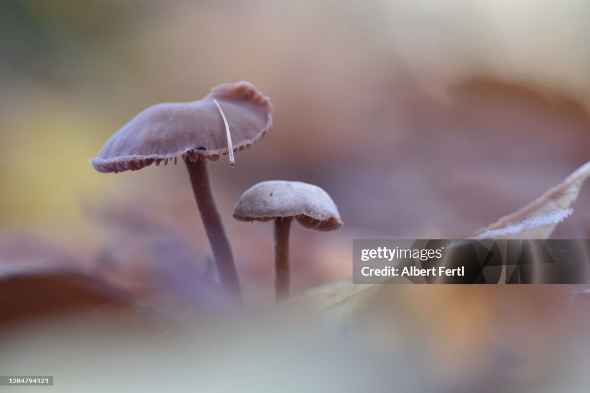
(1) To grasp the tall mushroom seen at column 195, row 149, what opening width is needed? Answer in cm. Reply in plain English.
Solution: About 3.9 cm, judging by the image.
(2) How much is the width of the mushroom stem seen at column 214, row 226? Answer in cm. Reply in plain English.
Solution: About 0.4 cm, judging by the image.
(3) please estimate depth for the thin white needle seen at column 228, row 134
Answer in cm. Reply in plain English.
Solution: The thin white needle seen at column 228, row 134 sits about 11.5 cm away.
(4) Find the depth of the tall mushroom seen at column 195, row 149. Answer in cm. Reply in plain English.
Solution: Close to 11.2 cm.
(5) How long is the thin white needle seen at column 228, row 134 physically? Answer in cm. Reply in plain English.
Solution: Roughly 1.5 cm at its longest.
